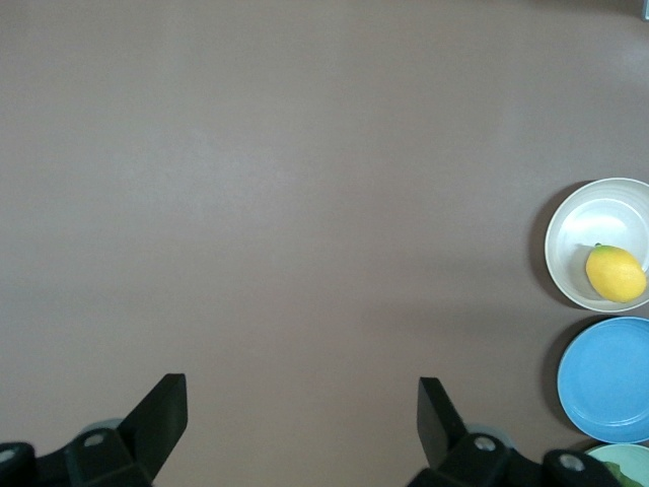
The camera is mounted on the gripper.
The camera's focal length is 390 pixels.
**depth from camera for the lemon at pixel (616, 275)
Answer in centimetres. Use a full sentence.**
In this image, the depth of the lemon at pixel (616, 275) is roughly 54.0 cm.

**Looking at this photo, what's the depth of the cream plate at pixel (599, 218)? Answer in centimetres. Use a full sentence.**
The camera is separated from the cream plate at pixel (599, 218) by 58.4 cm.

**I want to know how far the green plate at pixel (620, 456) is from the camera. Answer in centimetres. Use a full sentence.**
The range from the camera to the green plate at pixel (620, 456) is 60.4 cm.

**how far the lemon at pixel (616, 275) from the cream plate at pixel (599, 218)
Answer in centimetres. Use a full sentence.**
A straight line from the lemon at pixel (616, 275) to the cream plate at pixel (599, 218) would be 9.3 cm long.

**what's the real distance the spot at (127, 41) to the green plate at pixel (620, 456)
Answer in centimetres. Use a full sentence.**
A straight line from the spot at (127, 41) to the green plate at pixel (620, 456) would be 98.7 cm long.

